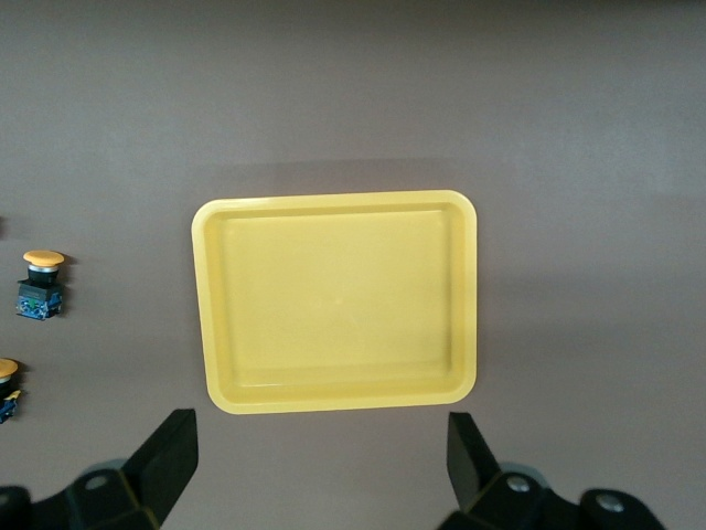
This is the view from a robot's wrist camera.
Hey, is the hand aimed at the yellow tray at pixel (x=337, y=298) to within about 1 cm? Answer: no
Please tell me the depth of the yellow tray as seen from the camera. Answer: 53.8 cm
